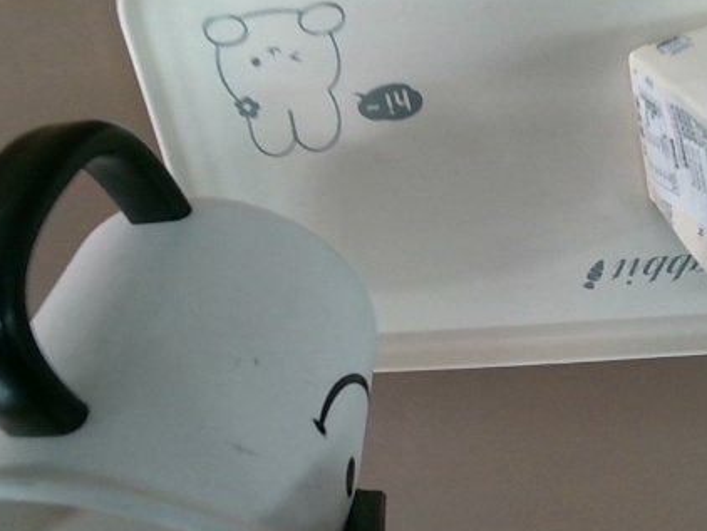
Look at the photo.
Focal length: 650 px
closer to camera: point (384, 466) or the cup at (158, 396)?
The cup at (158, 396).

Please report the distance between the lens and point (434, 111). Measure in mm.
283 mm.

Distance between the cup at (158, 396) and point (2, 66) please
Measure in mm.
246 mm.

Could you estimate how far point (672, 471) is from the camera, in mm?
376 mm.

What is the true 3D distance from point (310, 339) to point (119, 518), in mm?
76 mm.

